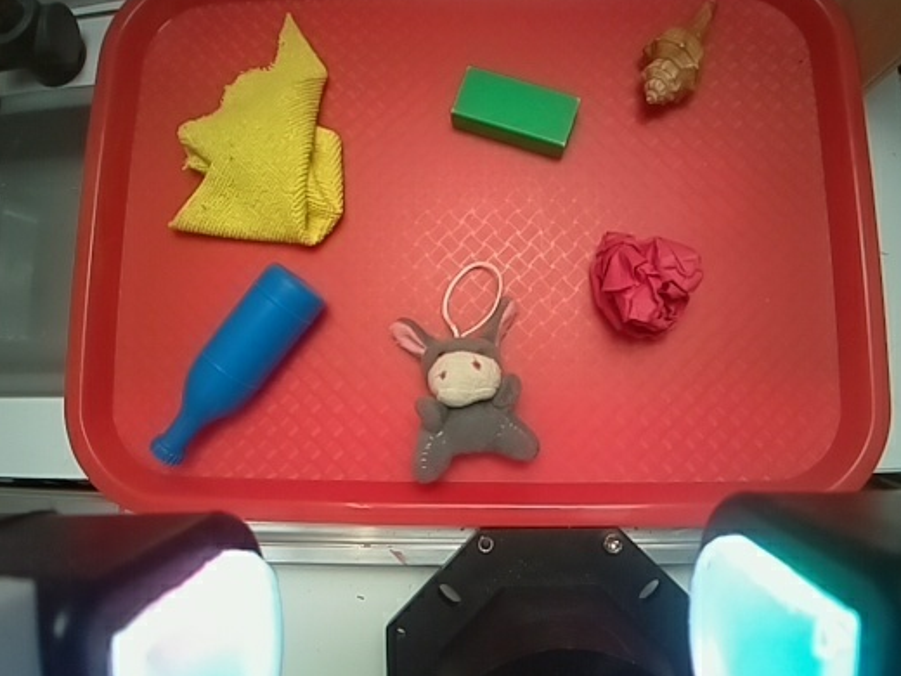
The yellow cloth at x=264, y=155 is where the green block at x=517, y=108 has to end up. Which way does it move, left or right?
1. right
2. left

2

To reach the blue bottle, does the green block at x=517, y=108 need to go left or right, judging by the image?
1. right
2. left

2

In the image, going from the yellow cloth at x=264, y=155 to the red tray at x=754, y=403, is the direction up or down?
1. up
2. down

2

